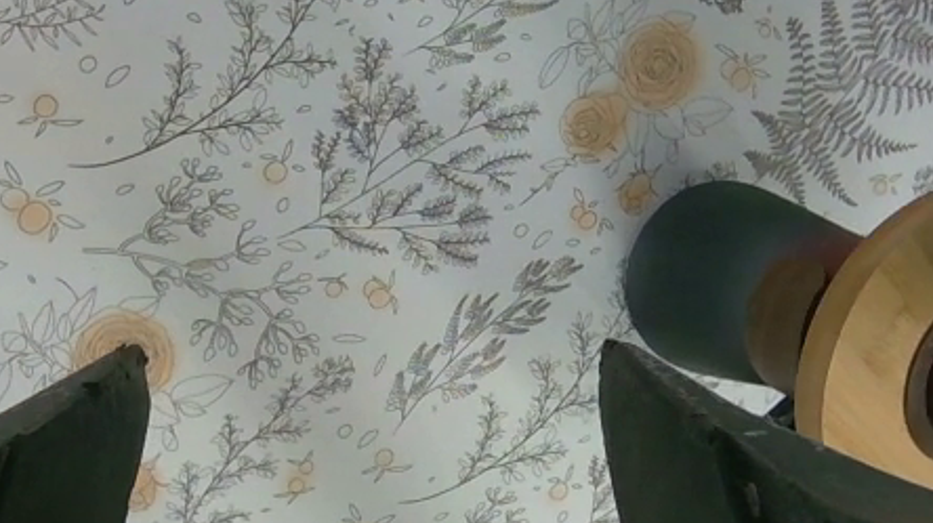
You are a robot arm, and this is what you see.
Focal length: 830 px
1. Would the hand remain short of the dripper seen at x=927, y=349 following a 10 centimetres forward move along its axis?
no
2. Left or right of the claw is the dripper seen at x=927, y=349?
right
